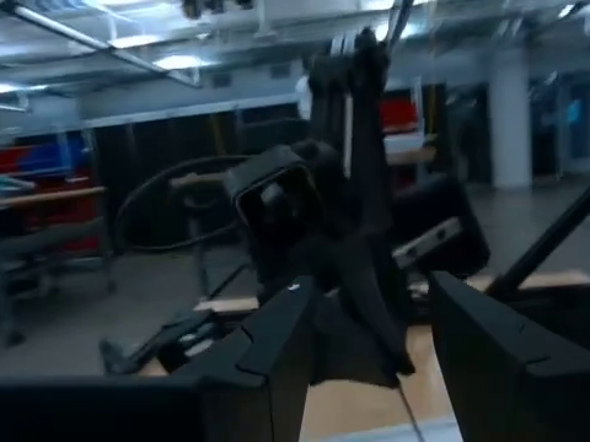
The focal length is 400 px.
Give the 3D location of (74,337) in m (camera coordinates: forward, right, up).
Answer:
(2.738, -1.442, -0.765)

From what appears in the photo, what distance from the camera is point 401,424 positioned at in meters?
0.375

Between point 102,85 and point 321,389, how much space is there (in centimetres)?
546.7

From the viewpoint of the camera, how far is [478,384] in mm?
72

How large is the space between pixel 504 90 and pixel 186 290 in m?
4.236

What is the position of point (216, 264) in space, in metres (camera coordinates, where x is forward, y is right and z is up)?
(3.723, -0.703, -0.400)

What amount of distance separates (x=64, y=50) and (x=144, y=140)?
124.2 centimetres

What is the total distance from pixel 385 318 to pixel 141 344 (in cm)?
54.4

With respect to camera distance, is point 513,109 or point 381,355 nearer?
point 381,355

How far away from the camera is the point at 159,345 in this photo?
60.9 centimetres

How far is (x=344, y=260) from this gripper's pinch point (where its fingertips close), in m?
0.088

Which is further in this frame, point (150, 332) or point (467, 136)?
point (467, 136)

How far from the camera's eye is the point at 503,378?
0.063 m

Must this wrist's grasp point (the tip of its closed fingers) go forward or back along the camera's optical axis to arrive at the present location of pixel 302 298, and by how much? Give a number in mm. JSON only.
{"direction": "back", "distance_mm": 20}

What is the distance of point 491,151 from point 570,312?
4.851m

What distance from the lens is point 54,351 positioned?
253.4cm

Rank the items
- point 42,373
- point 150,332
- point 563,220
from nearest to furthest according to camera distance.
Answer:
point 563,220 < point 42,373 < point 150,332

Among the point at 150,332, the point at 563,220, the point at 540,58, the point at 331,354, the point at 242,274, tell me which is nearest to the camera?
the point at 331,354

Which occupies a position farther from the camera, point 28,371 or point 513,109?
point 513,109

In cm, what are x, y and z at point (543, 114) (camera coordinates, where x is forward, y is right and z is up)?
(455.9, 302.5, 129.5)

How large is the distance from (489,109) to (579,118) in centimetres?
107.0

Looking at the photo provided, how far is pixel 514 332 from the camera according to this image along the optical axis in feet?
0.218

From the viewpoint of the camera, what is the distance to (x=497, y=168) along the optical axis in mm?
4755

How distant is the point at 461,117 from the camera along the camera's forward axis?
4742 millimetres

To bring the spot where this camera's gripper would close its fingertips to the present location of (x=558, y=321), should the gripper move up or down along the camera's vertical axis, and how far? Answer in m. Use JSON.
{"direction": "down", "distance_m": 0.105}

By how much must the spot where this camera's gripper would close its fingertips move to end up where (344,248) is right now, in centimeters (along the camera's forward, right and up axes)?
(9.5, 0.6, 0.6)

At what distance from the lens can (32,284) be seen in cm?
374.6
